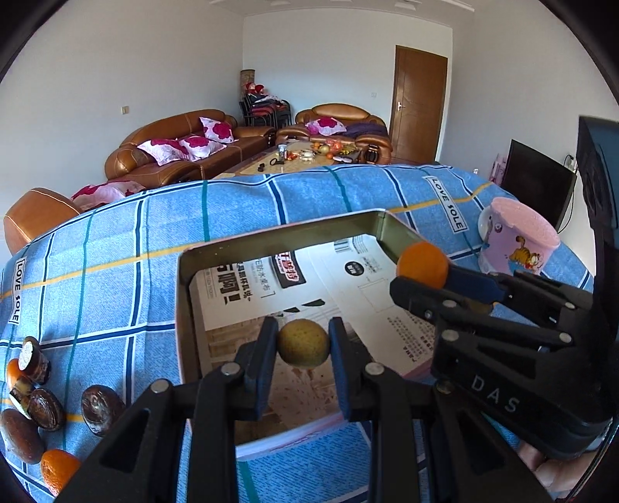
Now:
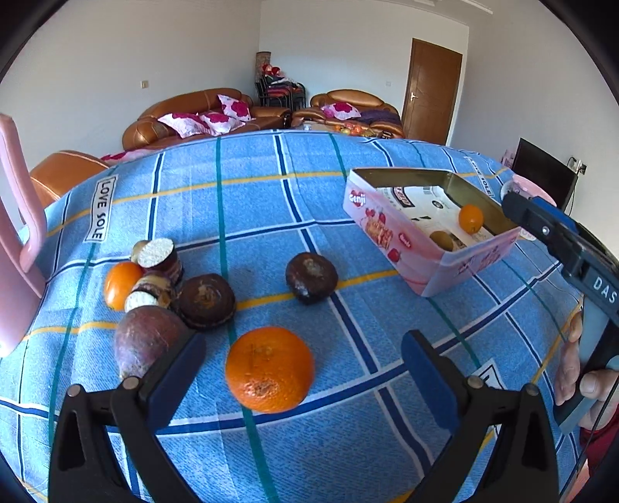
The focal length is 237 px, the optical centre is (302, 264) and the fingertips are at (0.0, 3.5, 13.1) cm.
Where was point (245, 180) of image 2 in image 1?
[103, 267]
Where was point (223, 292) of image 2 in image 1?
[51, 407]
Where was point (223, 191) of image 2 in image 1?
[86, 281]
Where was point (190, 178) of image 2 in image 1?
[66, 265]
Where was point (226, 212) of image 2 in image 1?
[84, 308]
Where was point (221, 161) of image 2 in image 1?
[87, 244]
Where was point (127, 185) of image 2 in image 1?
[30, 269]
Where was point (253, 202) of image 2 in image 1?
[105, 295]
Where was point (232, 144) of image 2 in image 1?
[99, 221]
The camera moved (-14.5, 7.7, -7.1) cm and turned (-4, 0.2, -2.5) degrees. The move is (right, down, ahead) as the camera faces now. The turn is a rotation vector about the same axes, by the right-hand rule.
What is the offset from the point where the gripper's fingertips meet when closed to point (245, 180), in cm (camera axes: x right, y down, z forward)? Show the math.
Same point in image 1: (103, 267)
Lens distortion: too large to triangulate
Depth by eye ≈ 25.5 cm
Right of the camera ≈ -6.6 cm
Down from the camera ≈ -9.6 cm
From the fingertips = (right, down, depth) - fingertips = (-6.6, -9.6, 25.5) - (0.0, 3.5, 13.1) = (-6.6, -13.1, 12.4) cm
If I closed now, would that point be between the fingertips? no
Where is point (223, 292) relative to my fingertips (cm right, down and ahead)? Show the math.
Same point in image 1: (51, 407)
Lens distortion: too large to triangulate
Depth by eye ≈ 14.5 cm
Right of the camera ≈ -5.1 cm
Down from the camera ≈ 1.8 cm
From the fingertips = (right, down, depth) - fingertips = (-5.1, 1.8, 14.5) - (0.0, 3.5, 13.1) = (-5.1, -1.7, 1.4) cm
If I closed now, would that point be between the fingertips? no
